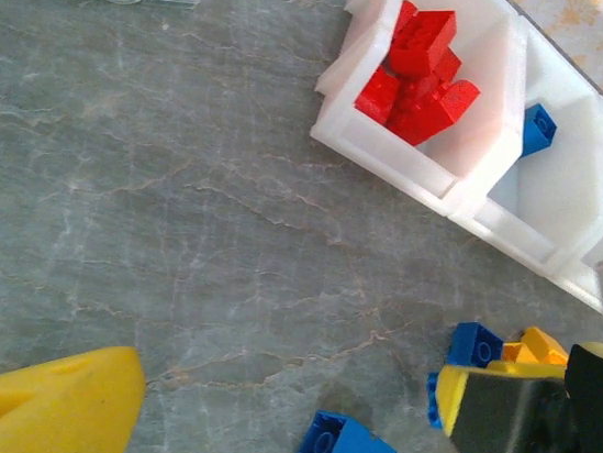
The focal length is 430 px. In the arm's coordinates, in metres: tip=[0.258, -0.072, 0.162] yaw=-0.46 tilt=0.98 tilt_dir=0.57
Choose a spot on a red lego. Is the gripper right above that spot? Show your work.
Red lego: at (419, 48)
Where the gripper would land: (166, 365)
Gap right in the picture ≈ 0.135 m
Gap up in the picture ≈ 0.216 m
Picture right, in the arm's axes = (cos(yaw), sin(yaw)) = (cos(-0.46), sin(-0.46)) = (0.896, -0.444)
Picture up, in the arm's axes = (-sin(yaw), cos(yaw)) = (0.444, 0.896)
Move = gap right × picture right + gap up × picture up = 0.135 × (0.896, -0.444) + 0.216 × (0.444, 0.896) = (0.217, 0.134) m
Goal = tip + move = (0.258, -0.072) + (0.217, 0.134) = (0.475, 0.062) m
Distance to move = √(0.217² + 0.134²) = 0.255 m
Lined up (within 0.02 m)? 0.255 ≥ 0.02, so no
